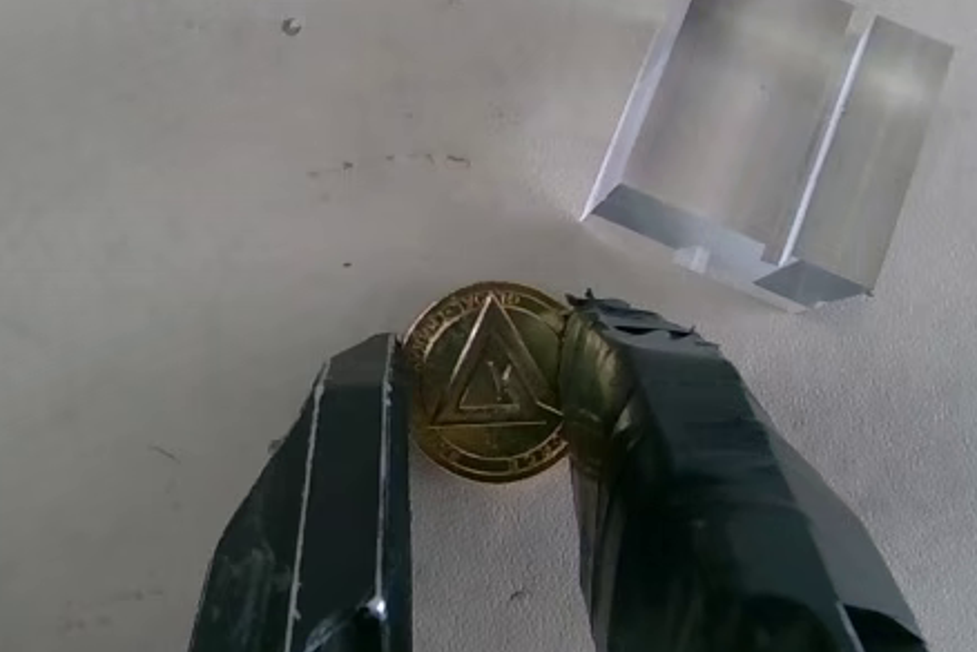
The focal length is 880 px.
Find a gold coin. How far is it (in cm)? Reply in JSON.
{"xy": [485, 347], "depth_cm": 10.1}
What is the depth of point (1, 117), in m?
0.10
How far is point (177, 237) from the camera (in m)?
0.10
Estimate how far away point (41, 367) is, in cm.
9.9
